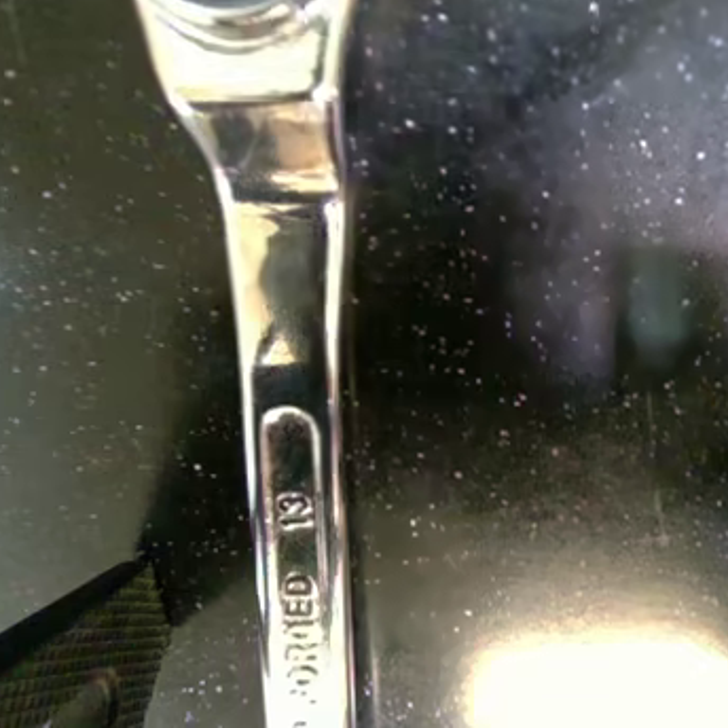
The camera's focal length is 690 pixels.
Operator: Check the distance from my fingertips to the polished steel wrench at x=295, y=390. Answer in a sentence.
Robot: The gap between the jaw tips and the polished steel wrench at x=295, y=390 is about 0.039 m.
